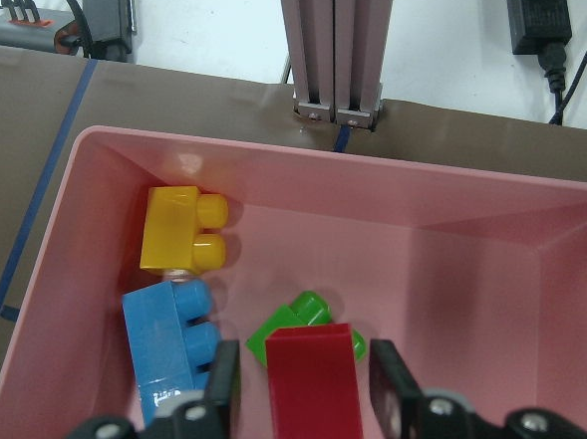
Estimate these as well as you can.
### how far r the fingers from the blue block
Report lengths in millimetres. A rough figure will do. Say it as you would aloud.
one hundred eighty-two millimetres

